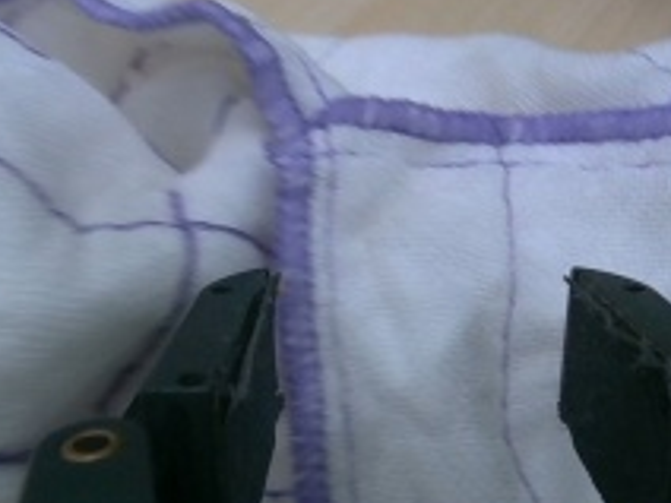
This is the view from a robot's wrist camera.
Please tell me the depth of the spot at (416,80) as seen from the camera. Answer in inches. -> 6.9 inches
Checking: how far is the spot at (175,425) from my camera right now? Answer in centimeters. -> 7.0 centimeters
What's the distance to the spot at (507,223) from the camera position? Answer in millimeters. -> 149 millimeters
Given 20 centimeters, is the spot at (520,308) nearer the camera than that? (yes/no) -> yes
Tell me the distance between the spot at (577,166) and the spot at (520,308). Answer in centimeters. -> 4.4 centimeters
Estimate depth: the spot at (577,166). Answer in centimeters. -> 15.9 centimeters
